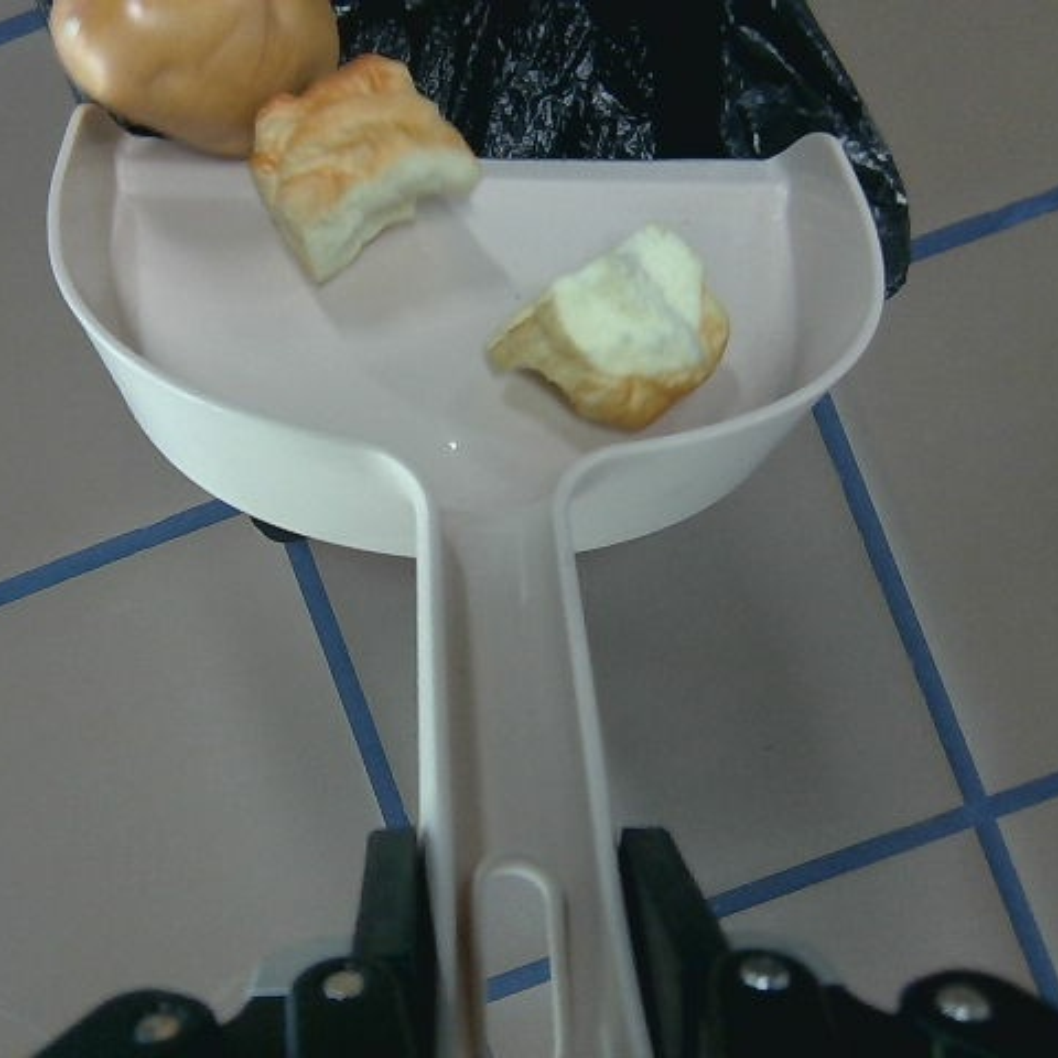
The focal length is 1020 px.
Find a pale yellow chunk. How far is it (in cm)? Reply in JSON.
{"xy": [624, 331], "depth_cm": 25.8}
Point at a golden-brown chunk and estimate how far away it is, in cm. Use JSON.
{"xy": [358, 164], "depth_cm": 27.0}
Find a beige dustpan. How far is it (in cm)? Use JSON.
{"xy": [393, 417], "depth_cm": 26.3}
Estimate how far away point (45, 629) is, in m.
0.452
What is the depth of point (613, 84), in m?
0.378
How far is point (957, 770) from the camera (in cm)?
43.8
